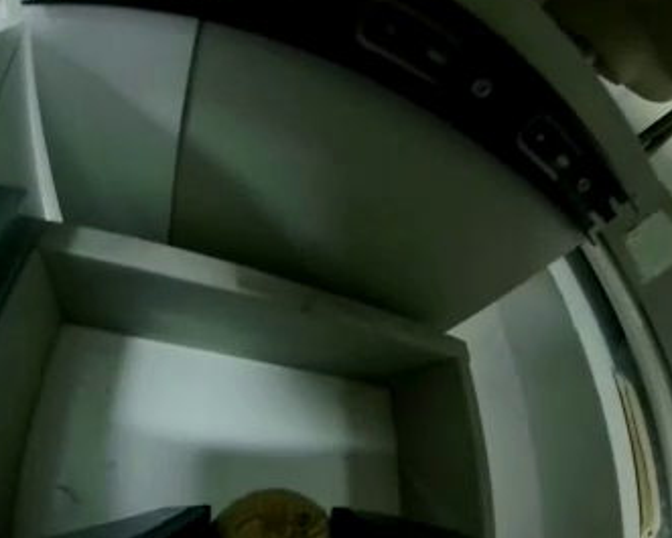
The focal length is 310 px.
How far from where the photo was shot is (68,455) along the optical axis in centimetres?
8.6

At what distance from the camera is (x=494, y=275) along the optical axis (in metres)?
0.154

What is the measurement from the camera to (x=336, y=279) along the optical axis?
0.152 metres

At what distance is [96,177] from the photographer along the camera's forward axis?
0.099 meters

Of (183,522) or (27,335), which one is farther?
(27,335)

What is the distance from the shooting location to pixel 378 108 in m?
0.095

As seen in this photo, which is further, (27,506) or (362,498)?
(362,498)

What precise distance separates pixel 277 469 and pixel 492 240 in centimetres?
14.8

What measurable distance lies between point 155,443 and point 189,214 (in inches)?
4.14

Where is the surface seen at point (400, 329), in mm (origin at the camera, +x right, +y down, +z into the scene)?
(33, 29, 152)

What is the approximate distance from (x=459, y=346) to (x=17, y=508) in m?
0.242

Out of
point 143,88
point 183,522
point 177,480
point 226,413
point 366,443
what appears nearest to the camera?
point 183,522

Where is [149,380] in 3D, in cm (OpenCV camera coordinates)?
(-9.0, 5.1, 12.4)

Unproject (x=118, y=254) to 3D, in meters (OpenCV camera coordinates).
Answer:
(-0.079, -0.010, 0.099)

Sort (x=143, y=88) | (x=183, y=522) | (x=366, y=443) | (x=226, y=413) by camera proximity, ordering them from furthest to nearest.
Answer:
(x=366, y=443)
(x=226, y=413)
(x=143, y=88)
(x=183, y=522)

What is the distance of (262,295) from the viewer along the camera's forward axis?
0.396 feet

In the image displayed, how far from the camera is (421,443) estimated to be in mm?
159

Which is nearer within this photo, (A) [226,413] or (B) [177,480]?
(B) [177,480]

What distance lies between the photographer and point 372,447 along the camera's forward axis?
0.161 metres

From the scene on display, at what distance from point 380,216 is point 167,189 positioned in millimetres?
82

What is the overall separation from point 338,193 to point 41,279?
12.4cm

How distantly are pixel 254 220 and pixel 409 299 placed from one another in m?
0.090

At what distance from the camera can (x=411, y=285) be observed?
0.158m
